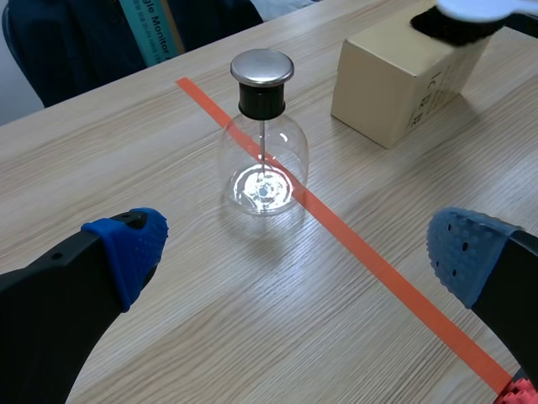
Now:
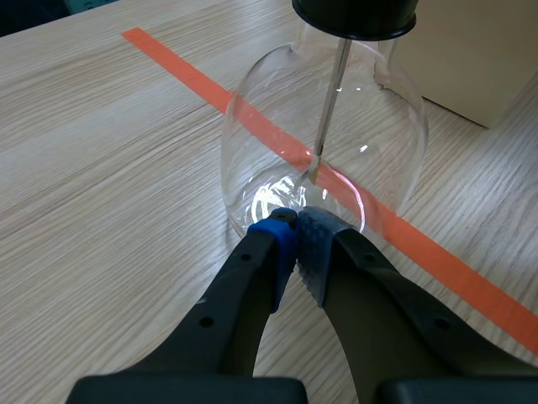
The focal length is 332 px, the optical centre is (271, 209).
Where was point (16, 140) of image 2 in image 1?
[119, 146]
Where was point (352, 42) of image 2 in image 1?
[257, 120]
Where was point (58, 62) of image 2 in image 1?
[139, 100]
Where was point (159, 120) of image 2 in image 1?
[193, 137]
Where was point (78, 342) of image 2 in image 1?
hidden
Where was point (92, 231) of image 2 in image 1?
[156, 193]
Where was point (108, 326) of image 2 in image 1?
hidden
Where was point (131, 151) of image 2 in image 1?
[177, 154]
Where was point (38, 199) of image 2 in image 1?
[131, 177]
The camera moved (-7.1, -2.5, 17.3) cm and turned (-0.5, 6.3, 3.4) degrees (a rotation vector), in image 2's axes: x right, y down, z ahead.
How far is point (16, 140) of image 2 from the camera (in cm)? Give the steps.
Same point in image 1: (119, 146)
Lens distortion: small
With the camera's turn undone = (119, 146) rotated by (0.5, -6.3, -3.4) degrees = (68, 150)
Shift in x = 68 − 16 = 52 px
Pixels from centre = 68 − 271 = -203 px
Depth = (focal length × move right − pixels from centre × move ahead) / shift = (332 × (-7.1) − (-203) × 17.3) / 52 = (-2357.2 − (-3511.9)) / 52 = 1154.7 / 52 = 22.2 cm
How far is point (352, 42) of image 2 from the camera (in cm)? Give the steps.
Same point in image 1: (257, 120)
Lens distortion: small
With the camera's turn undone = (257, 120) rotated by (0.5, -6.3, -3.4) degrees = (215, 118)
Shift in x = 215 − 352 = -137 px
Pixels from centre = 215 − 271 = -56 px
Depth = (focal length × move right − pixels from centre × move ahead) / shift = (332 × (-7.1) − (-56) × 17.3) / (-137) = (-2357.2 − (-968.8)) / (-137) = -1388.4 / (-137) = 10.1 cm
